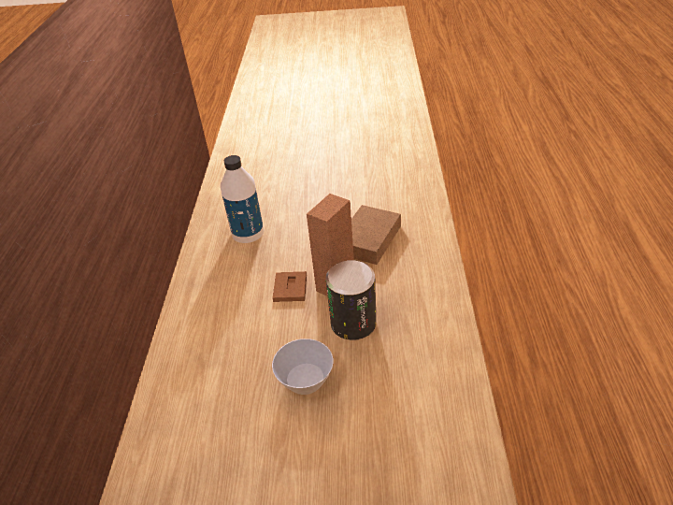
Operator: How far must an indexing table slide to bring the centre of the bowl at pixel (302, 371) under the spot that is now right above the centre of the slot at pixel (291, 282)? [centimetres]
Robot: 20.2
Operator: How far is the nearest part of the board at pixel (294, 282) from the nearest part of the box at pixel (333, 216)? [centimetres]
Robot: 1.8
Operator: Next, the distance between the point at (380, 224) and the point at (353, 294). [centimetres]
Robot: 26.6
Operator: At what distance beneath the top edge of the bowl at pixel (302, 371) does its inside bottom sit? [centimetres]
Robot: 3.8
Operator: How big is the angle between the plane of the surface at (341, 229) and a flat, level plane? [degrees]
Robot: 90
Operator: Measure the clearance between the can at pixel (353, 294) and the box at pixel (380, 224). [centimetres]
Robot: 10.8
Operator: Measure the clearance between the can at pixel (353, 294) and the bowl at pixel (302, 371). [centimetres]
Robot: 4.8
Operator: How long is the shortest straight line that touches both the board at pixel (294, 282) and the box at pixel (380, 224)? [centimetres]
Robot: 7.5
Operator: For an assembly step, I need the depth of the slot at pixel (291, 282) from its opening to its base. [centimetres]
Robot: 0.6
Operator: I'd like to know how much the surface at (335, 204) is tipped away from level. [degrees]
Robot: 0
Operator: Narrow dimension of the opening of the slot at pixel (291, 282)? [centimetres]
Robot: 1.4
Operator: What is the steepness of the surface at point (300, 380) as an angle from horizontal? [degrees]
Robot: 0
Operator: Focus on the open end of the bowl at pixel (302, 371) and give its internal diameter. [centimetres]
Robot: 8.6
